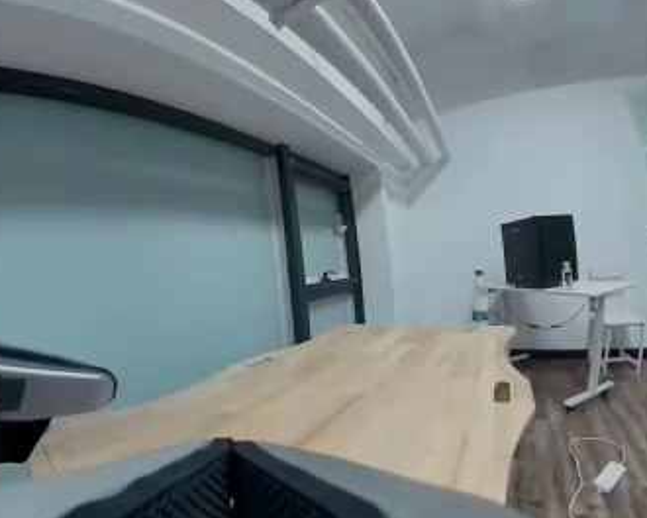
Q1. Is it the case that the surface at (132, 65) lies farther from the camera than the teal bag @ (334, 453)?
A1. I'd need a view that shows the teal bag, and this one doesn't.

